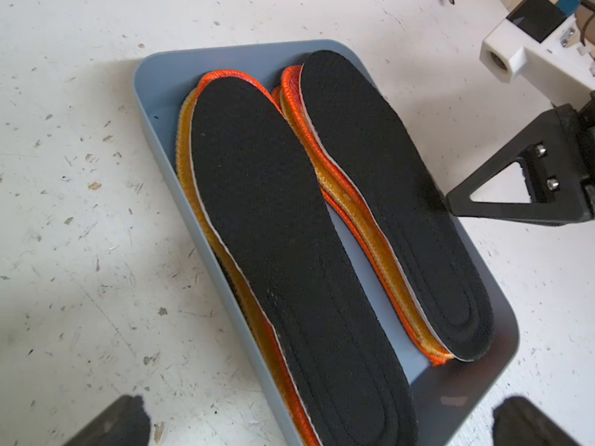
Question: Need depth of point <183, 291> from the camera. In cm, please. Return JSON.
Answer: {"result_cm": 21.7}

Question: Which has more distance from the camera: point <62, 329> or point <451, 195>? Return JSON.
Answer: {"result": "point <451, 195>"}

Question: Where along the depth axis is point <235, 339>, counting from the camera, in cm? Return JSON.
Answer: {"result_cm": 21.8}

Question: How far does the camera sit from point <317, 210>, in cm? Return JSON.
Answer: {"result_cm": 23.2}

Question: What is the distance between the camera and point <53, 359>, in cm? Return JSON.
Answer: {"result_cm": 18.5}

